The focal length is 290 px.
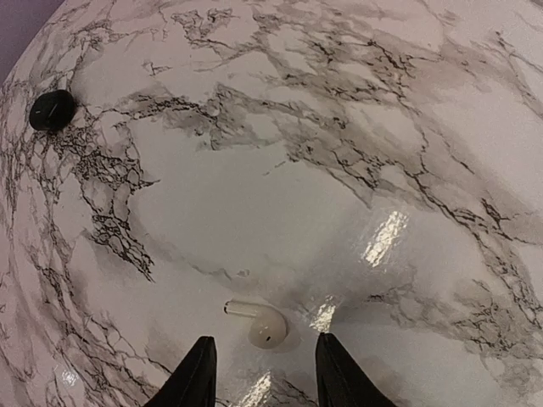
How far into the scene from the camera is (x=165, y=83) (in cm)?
18.9

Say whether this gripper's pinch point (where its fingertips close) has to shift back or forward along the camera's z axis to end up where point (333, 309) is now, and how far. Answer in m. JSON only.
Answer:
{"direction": "forward", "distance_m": 0.026}

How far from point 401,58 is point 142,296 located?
0.201 metres

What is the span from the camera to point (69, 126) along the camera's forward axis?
0.219 m

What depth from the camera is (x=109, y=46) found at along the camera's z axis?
0.237 meters

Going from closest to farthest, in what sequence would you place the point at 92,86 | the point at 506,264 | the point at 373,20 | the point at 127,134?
the point at 506,264 → the point at 373,20 → the point at 127,134 → the point at 92,86

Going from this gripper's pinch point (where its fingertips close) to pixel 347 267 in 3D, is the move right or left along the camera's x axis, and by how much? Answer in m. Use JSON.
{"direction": "right", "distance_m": 0.036}

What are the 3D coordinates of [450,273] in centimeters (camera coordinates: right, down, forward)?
(8.2, 3.1, 10.8)

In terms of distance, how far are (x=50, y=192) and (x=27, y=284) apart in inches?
3.32

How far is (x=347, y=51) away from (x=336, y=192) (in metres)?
0.088

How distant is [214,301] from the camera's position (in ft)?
0.449

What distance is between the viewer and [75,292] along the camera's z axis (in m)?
0.167

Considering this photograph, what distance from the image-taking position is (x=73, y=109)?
223 millimetres

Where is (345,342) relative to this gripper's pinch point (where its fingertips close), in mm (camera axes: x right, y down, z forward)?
(35, 10, 21)

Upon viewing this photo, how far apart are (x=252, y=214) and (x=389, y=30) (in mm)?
140

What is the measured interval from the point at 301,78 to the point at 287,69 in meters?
0.012

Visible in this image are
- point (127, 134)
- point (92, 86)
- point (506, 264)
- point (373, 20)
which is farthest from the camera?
point (92, 86)

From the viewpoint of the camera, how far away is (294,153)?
145 millimetres

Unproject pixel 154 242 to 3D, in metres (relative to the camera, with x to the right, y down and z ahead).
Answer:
(-0.062, 0.023, 0.156)

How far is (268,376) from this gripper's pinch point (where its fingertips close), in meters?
0.039

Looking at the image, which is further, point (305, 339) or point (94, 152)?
point (94, 152)

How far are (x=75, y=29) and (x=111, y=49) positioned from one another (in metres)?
0.149

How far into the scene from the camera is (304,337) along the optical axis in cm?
12.0

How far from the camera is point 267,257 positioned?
5.32 inches

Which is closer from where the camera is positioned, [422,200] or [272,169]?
[422,200]

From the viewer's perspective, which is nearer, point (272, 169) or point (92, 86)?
point (272, 169)

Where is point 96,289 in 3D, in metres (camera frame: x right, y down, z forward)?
(-0.108, 0.057, 0.162)
